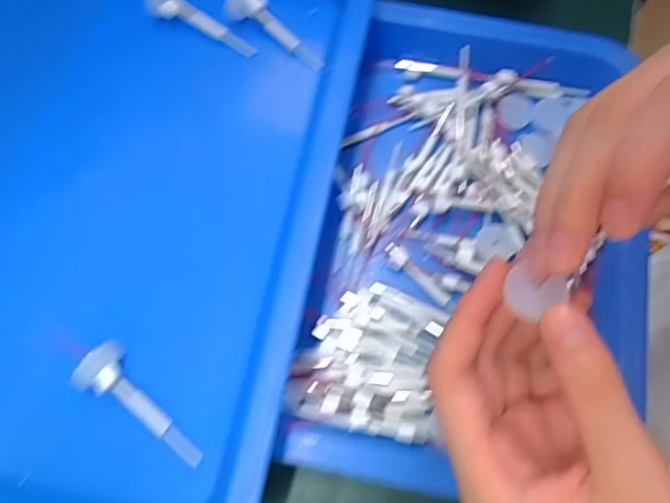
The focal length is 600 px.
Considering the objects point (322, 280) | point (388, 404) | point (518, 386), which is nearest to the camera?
point (518, 386)

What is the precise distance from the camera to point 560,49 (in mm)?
341

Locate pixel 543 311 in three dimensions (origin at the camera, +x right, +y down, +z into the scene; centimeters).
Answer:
(6.7, 1.9, 18.9)

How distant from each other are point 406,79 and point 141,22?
160mm

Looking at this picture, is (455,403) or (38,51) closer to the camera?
(455,403)

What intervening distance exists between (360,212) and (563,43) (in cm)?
15.8

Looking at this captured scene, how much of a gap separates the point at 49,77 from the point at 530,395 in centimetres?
30.6

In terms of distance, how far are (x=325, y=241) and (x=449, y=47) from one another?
141mm

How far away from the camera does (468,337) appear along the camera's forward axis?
19.8 centimetres

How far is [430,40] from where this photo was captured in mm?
354

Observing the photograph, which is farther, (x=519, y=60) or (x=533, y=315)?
(x=519, y=60)

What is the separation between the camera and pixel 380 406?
11.61 inches

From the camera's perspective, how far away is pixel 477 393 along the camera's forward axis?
199mm

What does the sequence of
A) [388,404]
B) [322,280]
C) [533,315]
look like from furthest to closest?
[322,280]
[388,404]
[533,315]

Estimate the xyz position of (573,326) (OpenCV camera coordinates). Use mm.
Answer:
(74, 23, 183)

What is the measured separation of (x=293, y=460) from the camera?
0.275 meters

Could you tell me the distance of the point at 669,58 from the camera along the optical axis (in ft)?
0.541

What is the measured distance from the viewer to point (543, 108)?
357 mm

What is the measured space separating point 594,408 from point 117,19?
0.320 metres

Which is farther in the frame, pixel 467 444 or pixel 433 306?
pixel 433 306

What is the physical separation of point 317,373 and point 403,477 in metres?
0.067

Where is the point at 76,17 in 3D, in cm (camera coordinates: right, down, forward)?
(-14.8, -13.6, 34.8)

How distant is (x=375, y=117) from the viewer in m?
0.357
